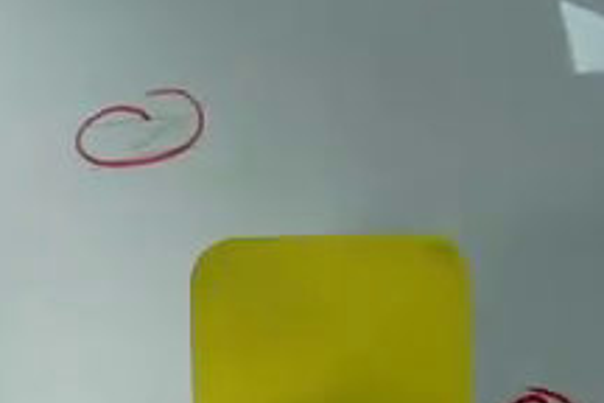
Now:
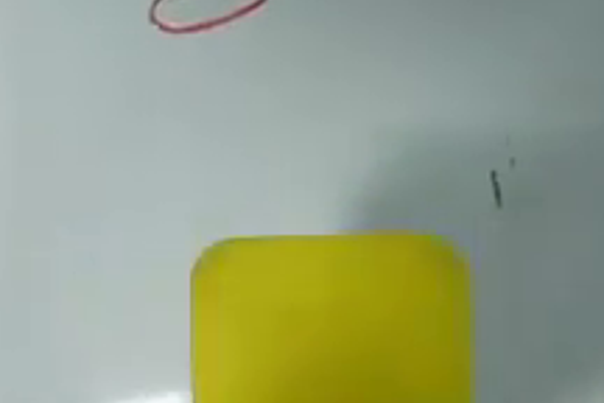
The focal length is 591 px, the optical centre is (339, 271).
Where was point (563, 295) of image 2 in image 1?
out of view
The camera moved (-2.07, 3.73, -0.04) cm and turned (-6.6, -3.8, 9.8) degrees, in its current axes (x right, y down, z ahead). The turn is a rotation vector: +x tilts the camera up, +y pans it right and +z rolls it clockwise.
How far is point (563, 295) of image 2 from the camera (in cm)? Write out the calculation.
Same point in image 1: out of view, so can't triangulate
Depth by eye: about 16.9 cm
